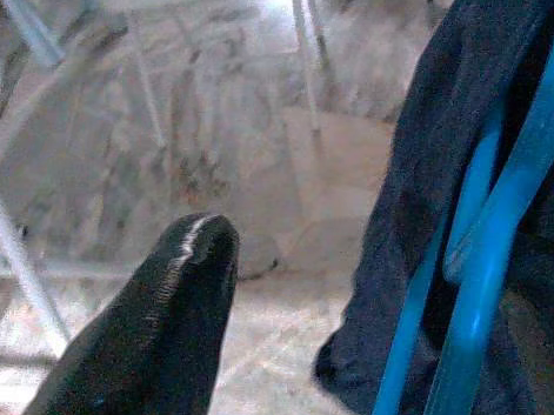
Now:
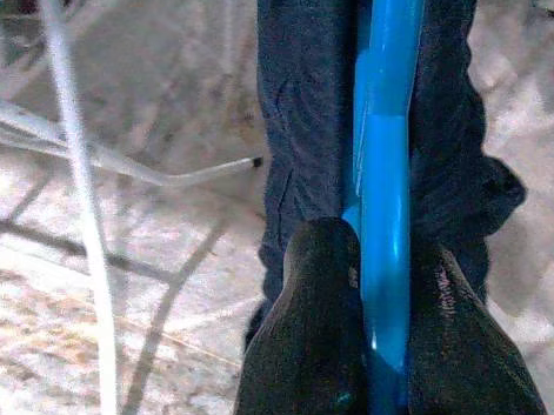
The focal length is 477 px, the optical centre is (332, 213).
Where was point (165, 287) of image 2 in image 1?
hidden
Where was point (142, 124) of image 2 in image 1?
[91, 217]
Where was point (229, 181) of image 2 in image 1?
hidden
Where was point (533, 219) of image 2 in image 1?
hidden
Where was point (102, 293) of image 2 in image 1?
hidden
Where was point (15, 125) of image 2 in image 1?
out of view
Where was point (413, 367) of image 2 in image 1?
on the gripper
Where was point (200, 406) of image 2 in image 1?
out of view
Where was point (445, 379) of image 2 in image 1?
on the gripper
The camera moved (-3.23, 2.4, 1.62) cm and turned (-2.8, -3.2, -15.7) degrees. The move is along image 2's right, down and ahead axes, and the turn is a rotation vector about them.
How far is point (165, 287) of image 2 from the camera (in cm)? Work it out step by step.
In image 1: hidden, so can't triangulate
Depth by eye ≈ 88.9 cm
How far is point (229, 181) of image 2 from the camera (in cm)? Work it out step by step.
In image 1: hidden, so can't triangulate
Depth by eye ≈ 102.7 cm
